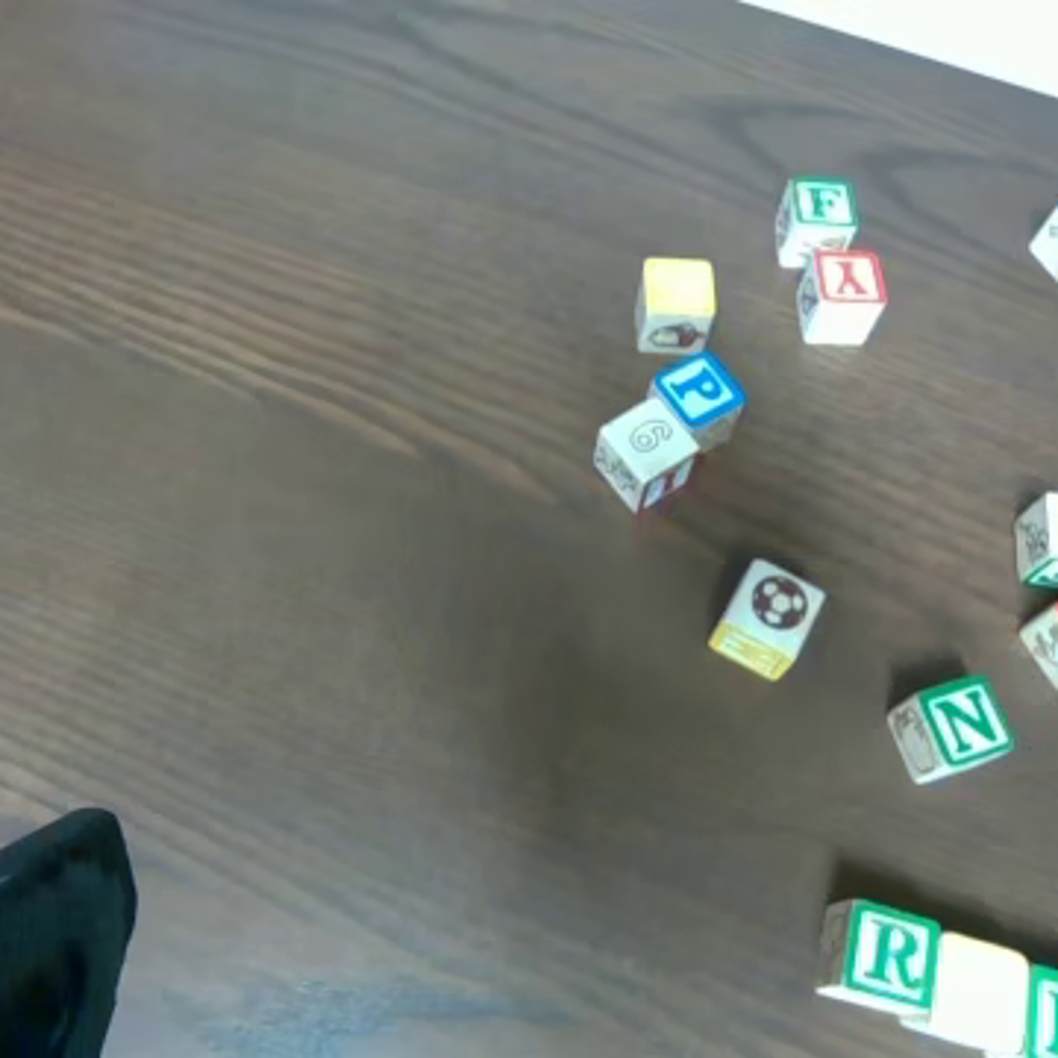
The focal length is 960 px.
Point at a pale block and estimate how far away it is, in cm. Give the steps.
Pixel: (771, 615)
Edge pixels: (744, 666), (792, 575)
Apparent span = √((792 - 744)² + (666 - 575)²) = 103 px
Actual span ≈ 3.9 cm
Distance = focal length × actual span / apparent span = 960 × 3.9 / 103 = 36.3 cm
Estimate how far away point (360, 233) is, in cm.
45.4
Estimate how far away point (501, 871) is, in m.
0.34
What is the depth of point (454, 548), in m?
0.39
